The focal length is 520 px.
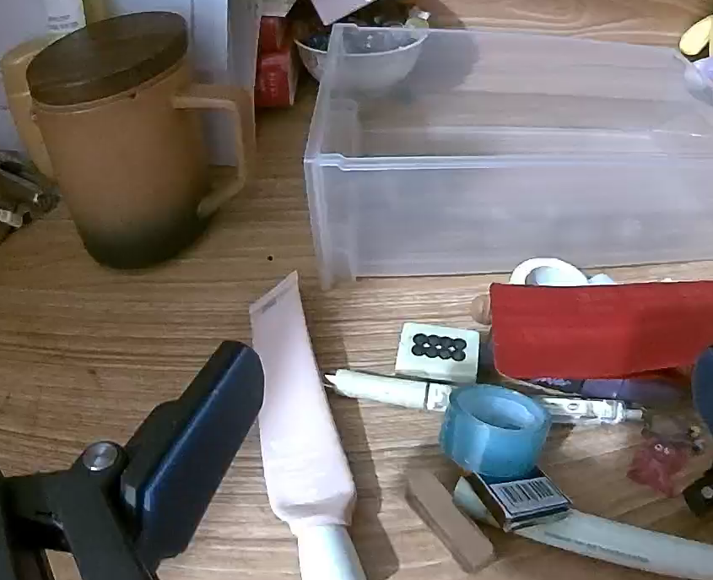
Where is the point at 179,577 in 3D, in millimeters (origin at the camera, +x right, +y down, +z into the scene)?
(-73, 111, 169)

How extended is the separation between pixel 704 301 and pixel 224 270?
24.1 cm

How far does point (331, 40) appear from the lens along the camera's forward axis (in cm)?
29.2

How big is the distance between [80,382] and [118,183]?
97 millimetres

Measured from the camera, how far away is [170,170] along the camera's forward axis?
0.243 metres

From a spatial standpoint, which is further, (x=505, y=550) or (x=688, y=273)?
(x=688, y=273)

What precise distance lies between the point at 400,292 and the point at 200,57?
0.585 feet

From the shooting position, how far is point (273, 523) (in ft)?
0.607

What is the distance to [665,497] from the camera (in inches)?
6.82

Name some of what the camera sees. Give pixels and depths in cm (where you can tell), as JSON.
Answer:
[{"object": "blue tape roll", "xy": [494, 430], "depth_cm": 16.8}, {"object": "clear plastic bin", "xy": [537, 152]}, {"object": "pink tube", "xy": [301, 439], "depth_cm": 19.6}, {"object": "brown lidded mug", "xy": [127, 143], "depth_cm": 21.8}, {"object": "red cloth", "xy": [623, 328], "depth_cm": 19.7}, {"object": "mahjong tile", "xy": [437, 351], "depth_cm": 21.5}]

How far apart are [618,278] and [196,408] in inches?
9.44

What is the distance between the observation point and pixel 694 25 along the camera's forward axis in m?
0.394

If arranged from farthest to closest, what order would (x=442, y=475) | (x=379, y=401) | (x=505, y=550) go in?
(x=379, y=401) > (x=442, y=475) > (x=505, y=550)

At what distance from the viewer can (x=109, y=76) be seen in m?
0.192

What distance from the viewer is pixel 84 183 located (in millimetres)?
228

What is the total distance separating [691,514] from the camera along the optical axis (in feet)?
0.542

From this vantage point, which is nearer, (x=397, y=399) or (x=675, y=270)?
(x=397, y=399)

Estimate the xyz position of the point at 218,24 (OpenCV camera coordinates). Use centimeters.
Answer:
(-8.6, -14.4, 26.2)
